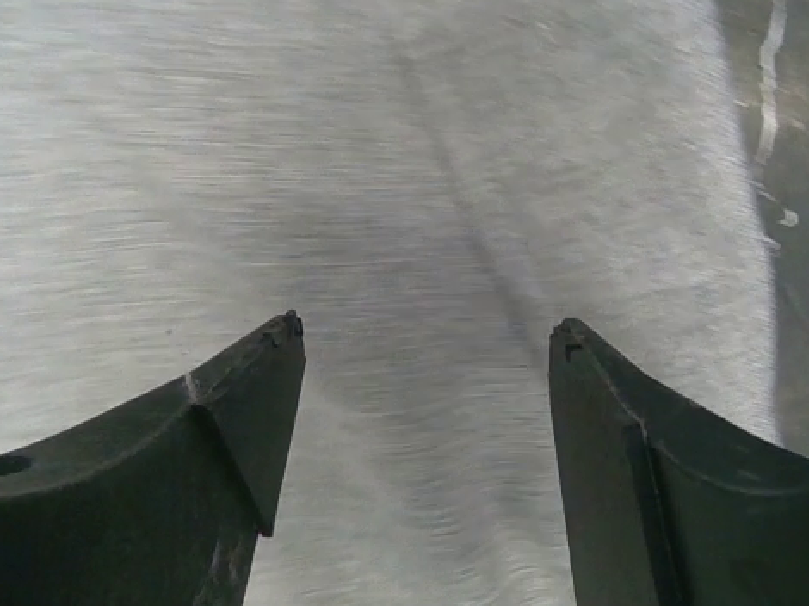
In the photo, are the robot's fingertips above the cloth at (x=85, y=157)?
Nope.
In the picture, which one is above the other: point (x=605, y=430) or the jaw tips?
The jaw tips.
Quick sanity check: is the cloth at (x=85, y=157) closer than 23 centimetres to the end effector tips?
Yep.
